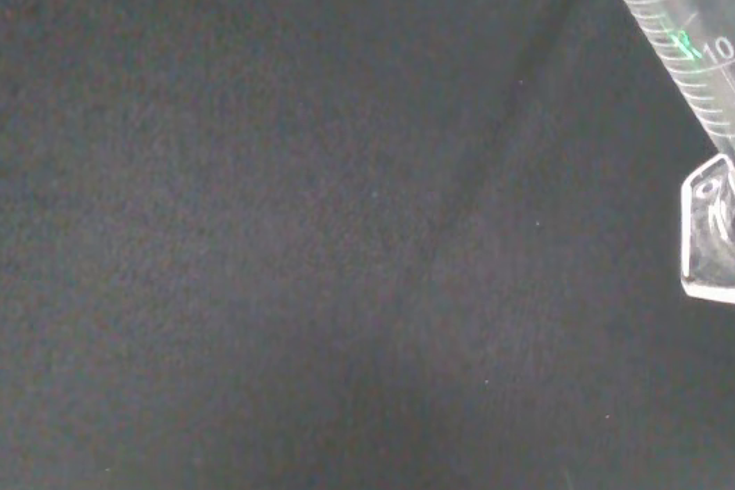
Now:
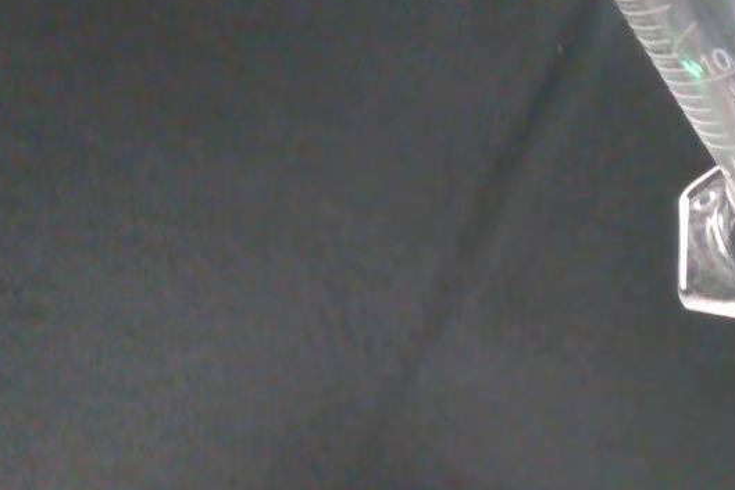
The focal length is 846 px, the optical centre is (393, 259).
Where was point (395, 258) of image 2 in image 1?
[416, 148]
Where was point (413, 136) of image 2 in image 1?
[442, 17]
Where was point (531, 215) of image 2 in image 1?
[561, 104]
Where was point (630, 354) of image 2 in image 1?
[647, 246]
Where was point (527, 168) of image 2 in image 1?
[561, 54]
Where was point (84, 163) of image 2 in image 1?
[89, 42]
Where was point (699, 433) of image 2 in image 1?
[707, 322]
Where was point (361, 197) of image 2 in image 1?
[384, 83]
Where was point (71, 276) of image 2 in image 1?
[80, 163]
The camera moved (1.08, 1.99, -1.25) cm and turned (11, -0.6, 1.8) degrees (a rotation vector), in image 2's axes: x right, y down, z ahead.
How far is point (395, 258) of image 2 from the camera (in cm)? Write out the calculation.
In image 1: (416, 148)
Lens distortion: small
Corrected for the turn = (416, 148) rotated by (-11, 0.6, -1.8) degrees = (424, 310)
Shift in y = 310 - 258 = 52 px
Pixels from centre = 310 - 259 = 51 px
Depth = (focal length * move down - pixels from centre * move ahead) / shift = (846 * 1.99 - 51 * (-1.25)) / 52 = (1683.54 - (-63.75)) / 52 = 1747.29 / 52 = 33.6 cm
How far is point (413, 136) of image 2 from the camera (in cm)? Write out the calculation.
In image 1: (442, 17)
Lens distortion: small
Corrected for the turn = (442, 17) rotated by (-11, 0.6, -1.8) degrees = (444, 184)
Shift in y = 184 - 136 = 48 px
Pixels from centre = 184 - 259 = -75 px
Depth = (focal length * move down - pixels from centre * move ahead) / shift = (846 * 1.99 - (-75) * (-1.25)) / 48 = (1683.54 - 93.75) / 48 = 1589.79 / 48 = 33.1 cm
